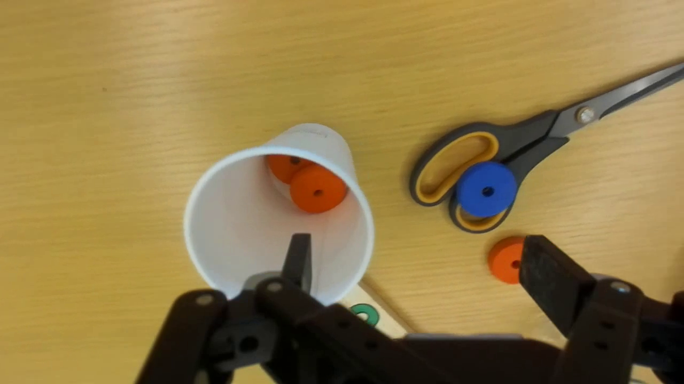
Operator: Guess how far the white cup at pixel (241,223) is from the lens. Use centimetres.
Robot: 21.5
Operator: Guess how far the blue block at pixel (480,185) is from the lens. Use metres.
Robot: 0.251
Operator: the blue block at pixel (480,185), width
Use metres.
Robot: 0.038
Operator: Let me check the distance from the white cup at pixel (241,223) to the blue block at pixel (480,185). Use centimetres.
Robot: 15.0
